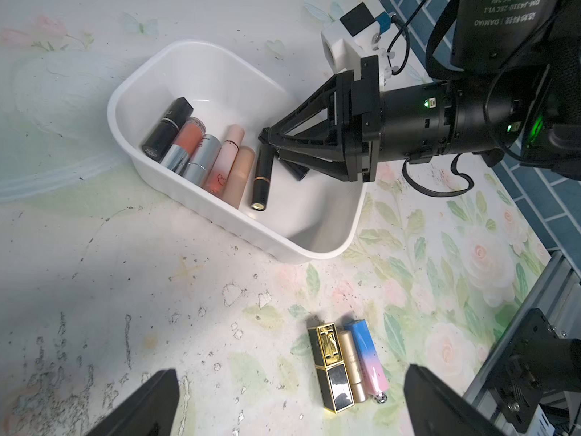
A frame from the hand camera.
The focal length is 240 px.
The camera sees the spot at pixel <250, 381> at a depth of 22.2 cm.
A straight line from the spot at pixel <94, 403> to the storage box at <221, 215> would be 16.8 cm long.
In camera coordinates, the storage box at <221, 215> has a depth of 23.1 cm.
